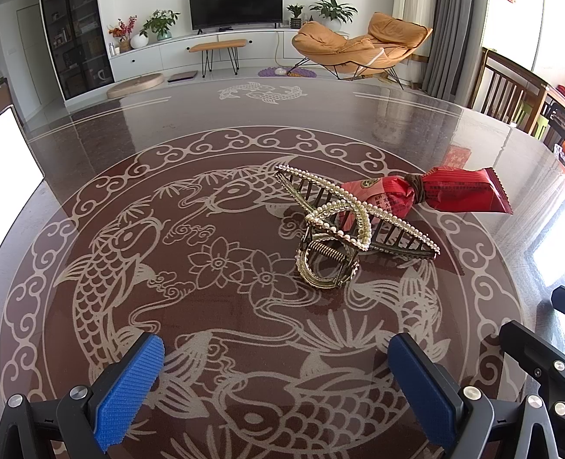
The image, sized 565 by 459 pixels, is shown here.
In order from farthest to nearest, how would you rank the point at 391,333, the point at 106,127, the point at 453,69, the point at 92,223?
the point at 453,69 > the point at 106,127 > the point at 92,223 > the point at 391,333

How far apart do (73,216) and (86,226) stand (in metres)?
0.03

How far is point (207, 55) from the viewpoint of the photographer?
2181mm

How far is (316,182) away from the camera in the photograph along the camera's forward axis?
0.15 meters

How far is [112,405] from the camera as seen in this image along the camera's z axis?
0.184 feet

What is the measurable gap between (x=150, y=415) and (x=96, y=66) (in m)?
3.44

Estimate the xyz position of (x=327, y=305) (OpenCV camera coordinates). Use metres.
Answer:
(0.022, 0.037, 0.127)

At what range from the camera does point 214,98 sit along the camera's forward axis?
1.038ft

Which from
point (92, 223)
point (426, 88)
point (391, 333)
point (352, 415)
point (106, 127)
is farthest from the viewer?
point (426, 88)

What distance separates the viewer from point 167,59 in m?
2.16

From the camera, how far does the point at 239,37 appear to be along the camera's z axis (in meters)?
2.06

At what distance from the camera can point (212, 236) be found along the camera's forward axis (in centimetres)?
15.5

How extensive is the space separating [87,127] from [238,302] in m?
0.37

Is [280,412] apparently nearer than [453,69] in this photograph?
Yes

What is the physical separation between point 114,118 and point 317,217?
1.142 ft

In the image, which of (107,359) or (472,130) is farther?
(472,130)

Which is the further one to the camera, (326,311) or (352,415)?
(326,311)

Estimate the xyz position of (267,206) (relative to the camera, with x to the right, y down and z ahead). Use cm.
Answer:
(-1.0, -1.5, 17.4)

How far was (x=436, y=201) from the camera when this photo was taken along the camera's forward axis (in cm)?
15.1

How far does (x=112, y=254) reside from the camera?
0.14 meters

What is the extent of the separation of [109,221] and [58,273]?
5.4 centimetres

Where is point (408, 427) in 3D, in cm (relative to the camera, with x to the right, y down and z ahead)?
(5.7, 8.5, 8.5)

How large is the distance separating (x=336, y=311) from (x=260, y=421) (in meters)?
0.06
